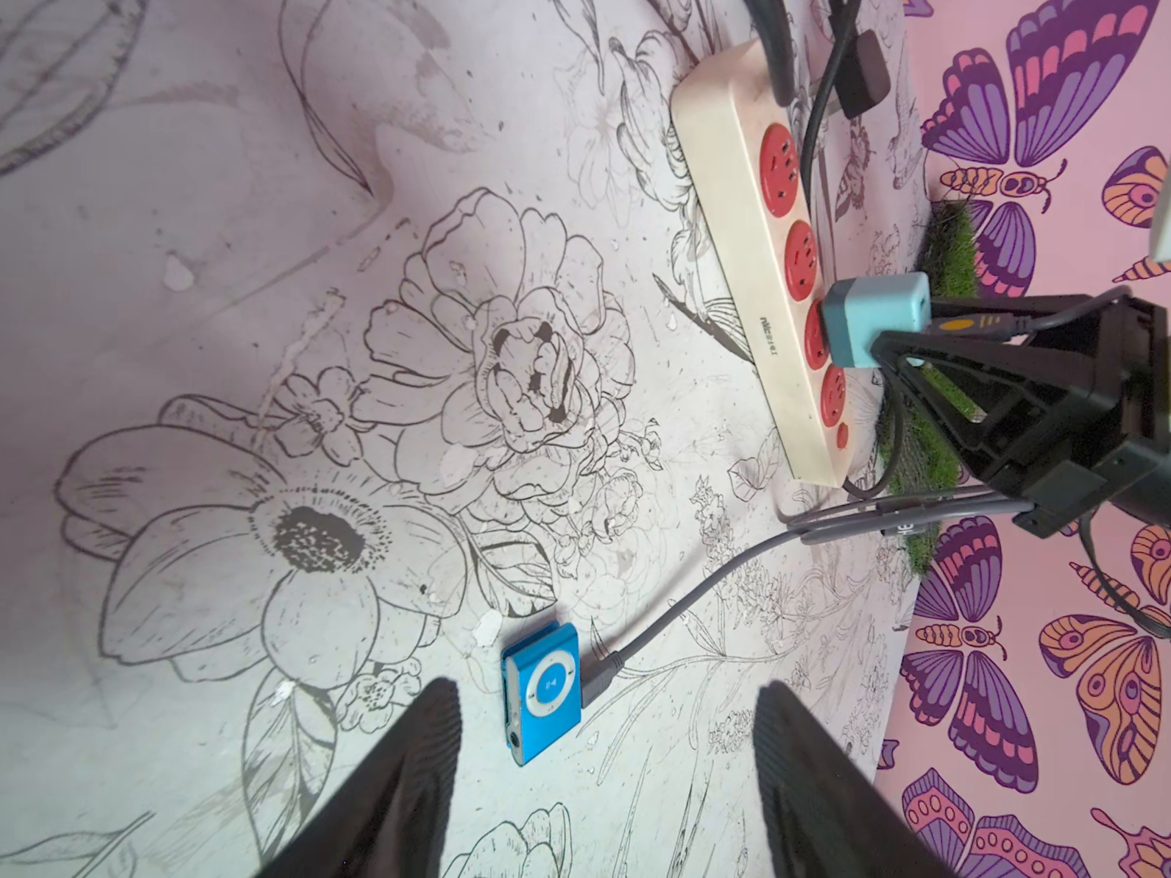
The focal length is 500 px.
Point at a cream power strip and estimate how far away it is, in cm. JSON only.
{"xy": [731, 121], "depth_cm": 19.9}
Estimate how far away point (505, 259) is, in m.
0.162
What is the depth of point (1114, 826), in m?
0.543
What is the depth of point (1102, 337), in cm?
21.3
